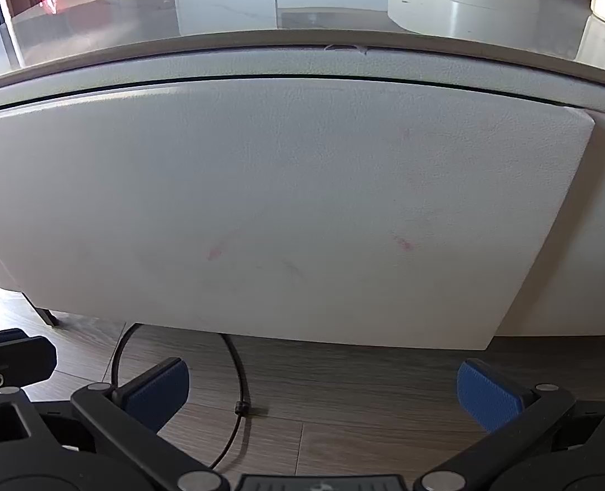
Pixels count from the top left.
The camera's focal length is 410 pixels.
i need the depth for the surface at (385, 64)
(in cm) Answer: 16.0 cm
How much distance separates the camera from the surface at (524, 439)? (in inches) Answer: 2.4 in
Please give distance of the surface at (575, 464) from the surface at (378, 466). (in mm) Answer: 403 mm
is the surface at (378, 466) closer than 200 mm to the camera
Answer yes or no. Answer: no
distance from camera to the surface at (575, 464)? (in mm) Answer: 49 mm
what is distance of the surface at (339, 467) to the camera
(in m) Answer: 0.396 m
